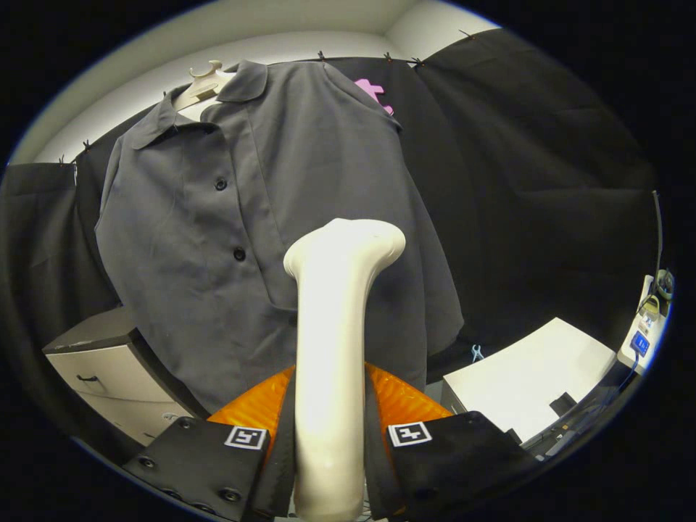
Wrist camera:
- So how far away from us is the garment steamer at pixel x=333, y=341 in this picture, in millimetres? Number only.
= 105
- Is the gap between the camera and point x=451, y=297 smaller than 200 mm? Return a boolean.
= false
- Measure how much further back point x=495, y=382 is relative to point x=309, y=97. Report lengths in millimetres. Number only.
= 261
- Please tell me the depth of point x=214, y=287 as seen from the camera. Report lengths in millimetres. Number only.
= 247
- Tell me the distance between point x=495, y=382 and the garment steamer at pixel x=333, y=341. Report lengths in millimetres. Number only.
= 685
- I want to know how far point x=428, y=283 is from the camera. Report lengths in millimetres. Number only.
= 302
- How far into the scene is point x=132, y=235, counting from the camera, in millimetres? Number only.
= 212
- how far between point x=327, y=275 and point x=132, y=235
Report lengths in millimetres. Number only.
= 285
